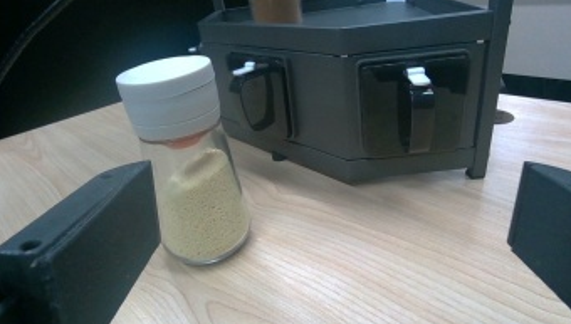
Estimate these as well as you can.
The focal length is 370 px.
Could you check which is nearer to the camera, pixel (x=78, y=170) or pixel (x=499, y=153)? pixel (x=499, y=153)
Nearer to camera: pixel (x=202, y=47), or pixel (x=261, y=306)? pixel (x=261, y=306)
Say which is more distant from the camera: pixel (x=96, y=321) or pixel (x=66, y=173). pixel (x=66, y=173)
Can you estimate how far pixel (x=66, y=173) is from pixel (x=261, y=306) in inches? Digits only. 13.2
